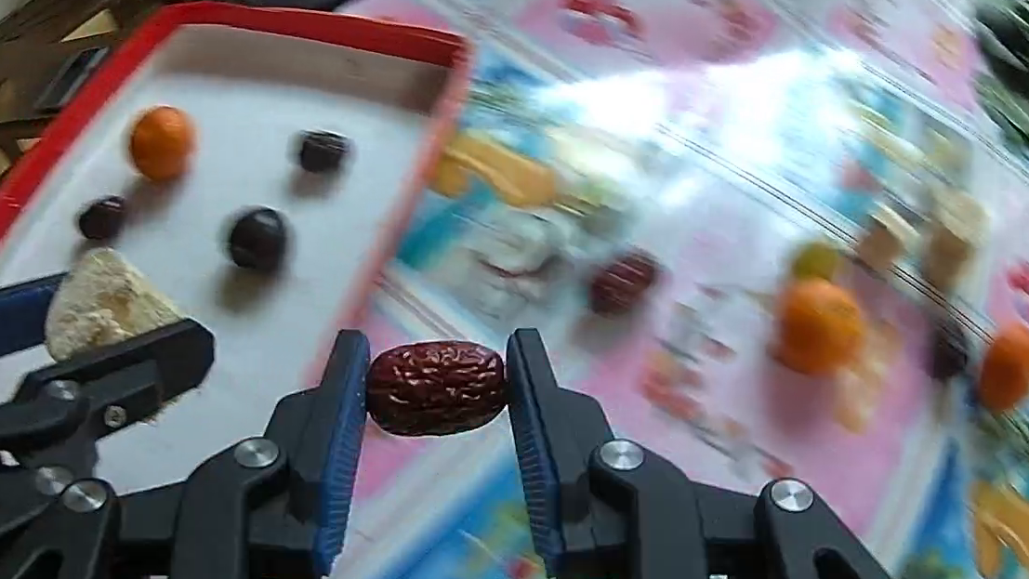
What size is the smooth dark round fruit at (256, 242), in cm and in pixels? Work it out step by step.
True size ≈ 2.5 cm
Edges: (250, 270), (265, 208)
Apparent size = sqrt((265 - 250)^2 + (270 - 208)^2) = 64 px
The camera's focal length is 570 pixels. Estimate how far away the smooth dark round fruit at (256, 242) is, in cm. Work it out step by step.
Depth = focal length * true size / apparent size = 570 * 2.5 / 64 = 22.3 cm
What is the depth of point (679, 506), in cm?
6.4
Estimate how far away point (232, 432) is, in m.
0.183
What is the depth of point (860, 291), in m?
0.190
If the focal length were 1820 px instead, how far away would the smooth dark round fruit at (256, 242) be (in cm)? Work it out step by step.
Depth = focal length * true size / apparent size = 1820 * 2.5 / 64 = 71.1 cm
